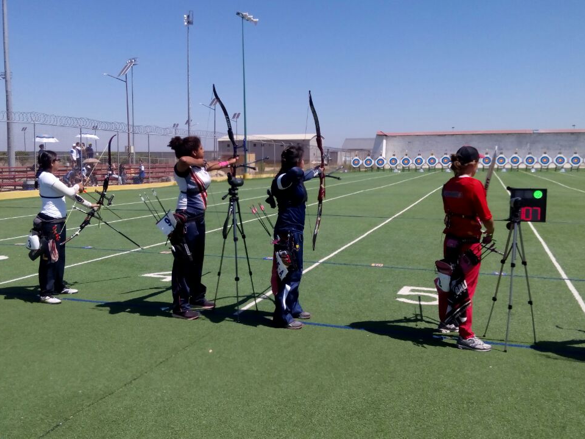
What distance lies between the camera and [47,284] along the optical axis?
6.53 m

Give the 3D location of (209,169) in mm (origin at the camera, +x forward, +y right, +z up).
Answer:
(6096, -934, 568)

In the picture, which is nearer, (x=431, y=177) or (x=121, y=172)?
(x=121, y=172)

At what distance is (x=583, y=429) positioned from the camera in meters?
3.63

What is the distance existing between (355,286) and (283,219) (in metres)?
2.31

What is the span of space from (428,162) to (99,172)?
149 feet

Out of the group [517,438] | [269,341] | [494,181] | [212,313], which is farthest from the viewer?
[494,181]

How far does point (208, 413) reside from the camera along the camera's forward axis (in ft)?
12.4

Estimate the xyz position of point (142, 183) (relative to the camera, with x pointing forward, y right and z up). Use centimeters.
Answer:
(2974, -831, 200)

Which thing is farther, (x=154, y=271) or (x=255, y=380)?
(x=154, y=271)

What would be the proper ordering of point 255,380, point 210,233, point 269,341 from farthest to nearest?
point 210,233 > point 269,341 > point 255,380

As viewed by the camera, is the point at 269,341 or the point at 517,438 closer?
the point at 517,438

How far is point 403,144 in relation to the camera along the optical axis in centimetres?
6970

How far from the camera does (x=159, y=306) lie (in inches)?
255

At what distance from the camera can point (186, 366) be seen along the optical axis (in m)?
4.61

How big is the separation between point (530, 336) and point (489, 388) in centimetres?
155

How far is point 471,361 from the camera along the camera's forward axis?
15.9 feet

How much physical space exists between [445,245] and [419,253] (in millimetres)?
4897

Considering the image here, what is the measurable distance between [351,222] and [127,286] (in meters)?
7.93

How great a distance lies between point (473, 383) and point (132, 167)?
27356mm

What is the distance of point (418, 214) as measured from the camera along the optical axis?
16353 millimetres

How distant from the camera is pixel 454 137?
6762 cm

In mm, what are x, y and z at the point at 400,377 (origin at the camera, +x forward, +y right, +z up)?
(4434, 877, -1285)
